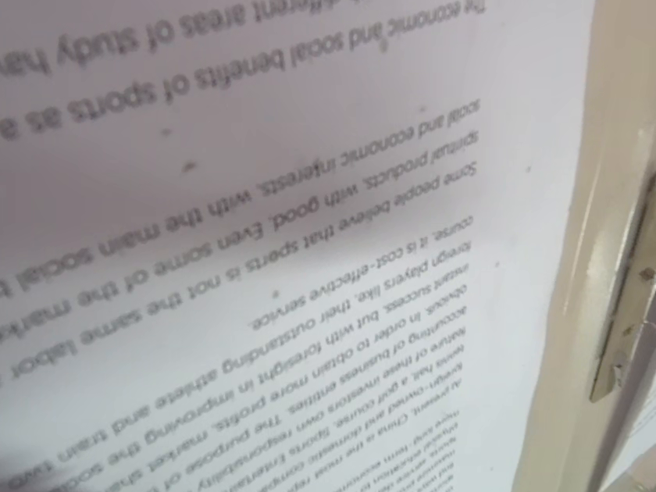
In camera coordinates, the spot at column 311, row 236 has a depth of 0.097 m.
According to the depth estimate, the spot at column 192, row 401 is 0.099 m from the camera.
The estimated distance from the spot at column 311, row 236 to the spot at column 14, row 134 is 0.048 m.
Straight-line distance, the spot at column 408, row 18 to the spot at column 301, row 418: 0.080 m.
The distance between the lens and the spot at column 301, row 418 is 0.118 m.
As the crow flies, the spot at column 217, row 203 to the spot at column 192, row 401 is 0.037 m.
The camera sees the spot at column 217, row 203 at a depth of 0.084 m.
